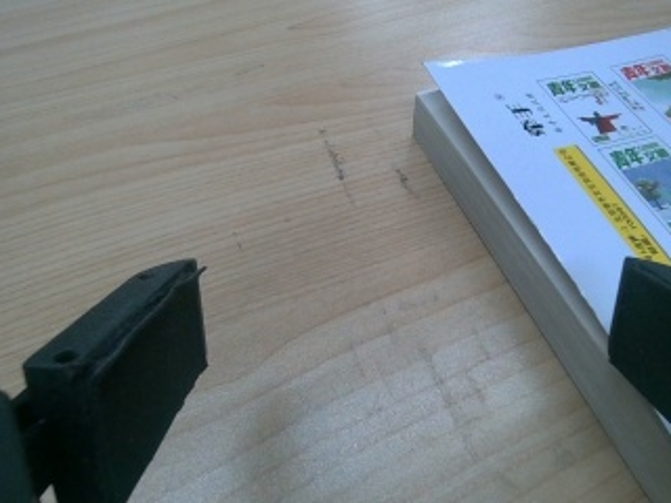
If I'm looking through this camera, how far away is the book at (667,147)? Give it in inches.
~5.5 in
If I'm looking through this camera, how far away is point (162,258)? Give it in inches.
~6.1 in
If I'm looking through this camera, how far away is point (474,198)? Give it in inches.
~5.8 in
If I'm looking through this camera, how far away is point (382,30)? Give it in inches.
~8.7 in
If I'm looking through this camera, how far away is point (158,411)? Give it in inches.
~2.9 in
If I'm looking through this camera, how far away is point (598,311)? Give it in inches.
~4.3 in
